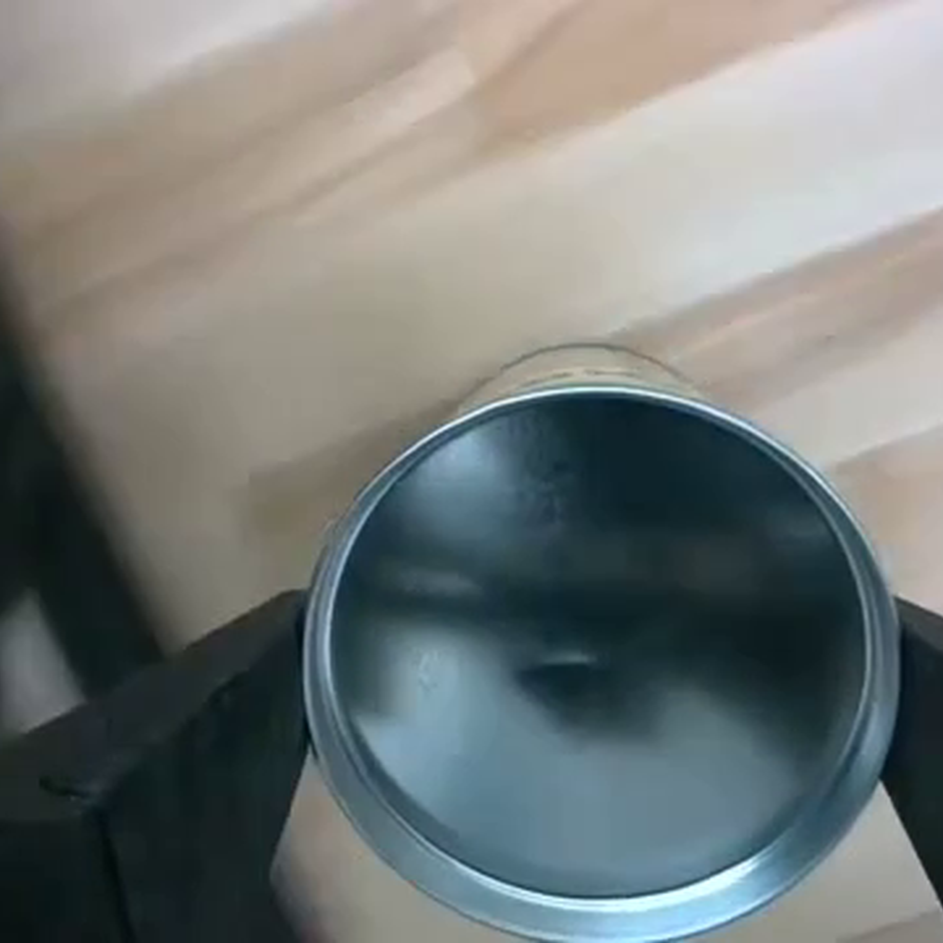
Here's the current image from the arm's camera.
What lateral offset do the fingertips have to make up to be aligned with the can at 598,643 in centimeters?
0.1 right
